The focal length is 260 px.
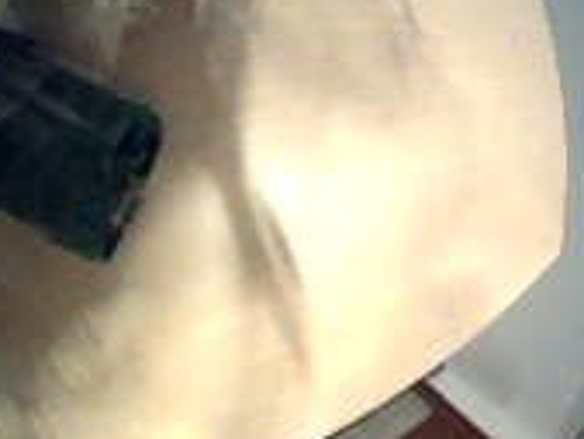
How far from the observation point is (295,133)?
7.2 cm

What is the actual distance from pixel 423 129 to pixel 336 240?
5.1 centimetres

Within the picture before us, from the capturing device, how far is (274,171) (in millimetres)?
73

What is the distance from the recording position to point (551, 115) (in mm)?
107

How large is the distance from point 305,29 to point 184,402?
5.05 inches

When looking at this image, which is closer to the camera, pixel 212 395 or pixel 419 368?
pixel 212 395

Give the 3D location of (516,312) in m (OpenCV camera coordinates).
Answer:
(0.725, 0.305, 0.615)

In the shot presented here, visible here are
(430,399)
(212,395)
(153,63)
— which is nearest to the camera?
(153,63)

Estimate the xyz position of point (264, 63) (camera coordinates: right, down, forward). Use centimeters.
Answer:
(-0.9, -4.3, 6.6)

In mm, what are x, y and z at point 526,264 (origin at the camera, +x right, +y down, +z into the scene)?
(153, 28, 125)

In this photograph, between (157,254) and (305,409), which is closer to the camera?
(157,254)

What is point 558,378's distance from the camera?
453 mm

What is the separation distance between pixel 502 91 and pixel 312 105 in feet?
0.33

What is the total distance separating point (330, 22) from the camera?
6.8 centimetres

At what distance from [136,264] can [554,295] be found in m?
0.88

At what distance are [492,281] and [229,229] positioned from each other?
13.8cm

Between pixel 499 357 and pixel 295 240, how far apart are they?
45.50 inches

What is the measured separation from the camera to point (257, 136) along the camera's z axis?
0.07 meters

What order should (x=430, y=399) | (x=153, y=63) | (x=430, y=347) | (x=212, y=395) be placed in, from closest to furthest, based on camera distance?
(x=153, y=63)
(x=212, y=395)
(x=430, y=347)
(x=430, y=399)

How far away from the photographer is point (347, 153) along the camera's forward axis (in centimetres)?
7.8

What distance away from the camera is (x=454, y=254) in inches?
3.94

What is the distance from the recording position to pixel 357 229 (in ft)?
0.28
